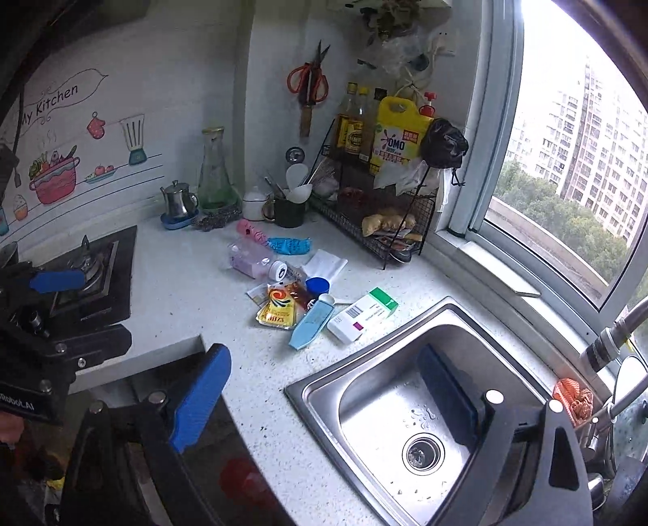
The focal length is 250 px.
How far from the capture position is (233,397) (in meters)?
0.291

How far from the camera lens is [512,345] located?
39.8 cm

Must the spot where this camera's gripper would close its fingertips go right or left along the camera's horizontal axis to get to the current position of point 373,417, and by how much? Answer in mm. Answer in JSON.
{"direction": "right", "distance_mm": 68}

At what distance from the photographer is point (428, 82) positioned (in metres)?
0.396

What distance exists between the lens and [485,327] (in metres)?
0.432

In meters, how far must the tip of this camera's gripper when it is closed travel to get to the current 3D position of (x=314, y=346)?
0.261

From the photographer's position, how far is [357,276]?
528 millimetres

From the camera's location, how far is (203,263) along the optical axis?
503 mm

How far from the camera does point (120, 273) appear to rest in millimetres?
428

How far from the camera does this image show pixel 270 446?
0.246 m

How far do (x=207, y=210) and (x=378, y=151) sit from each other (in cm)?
51.2

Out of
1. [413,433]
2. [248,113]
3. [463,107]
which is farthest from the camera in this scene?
[248,113]

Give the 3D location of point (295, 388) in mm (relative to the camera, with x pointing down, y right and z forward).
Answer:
(159, -43, 313)

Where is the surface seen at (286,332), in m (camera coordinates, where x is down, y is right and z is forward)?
(0.095, -0.066, 0.394)

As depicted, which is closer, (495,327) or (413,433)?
(413,433)

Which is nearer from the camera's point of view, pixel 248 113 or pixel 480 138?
pixel 480 138

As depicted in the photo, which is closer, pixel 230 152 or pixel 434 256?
pixel 434 256

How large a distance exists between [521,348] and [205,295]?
0.675 m

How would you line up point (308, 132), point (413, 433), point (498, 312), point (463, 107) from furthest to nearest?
point (308, 132) > point (498, 312) > point (463, 107) > point (413, 433)

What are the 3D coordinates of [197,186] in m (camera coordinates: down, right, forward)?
(-0.298, -0.434, 0.702)

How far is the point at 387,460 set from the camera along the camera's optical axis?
26.0cm

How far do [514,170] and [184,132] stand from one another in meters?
0.924

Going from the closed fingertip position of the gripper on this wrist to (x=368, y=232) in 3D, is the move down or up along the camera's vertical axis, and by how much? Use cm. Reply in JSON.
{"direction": "up", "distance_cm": 12.9}

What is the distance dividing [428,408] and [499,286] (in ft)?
1.058

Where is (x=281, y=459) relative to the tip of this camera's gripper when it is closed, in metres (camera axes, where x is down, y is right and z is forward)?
(0.190, -0.056, 0.104)

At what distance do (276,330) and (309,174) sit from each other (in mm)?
456

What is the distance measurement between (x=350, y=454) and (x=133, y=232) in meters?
0.779
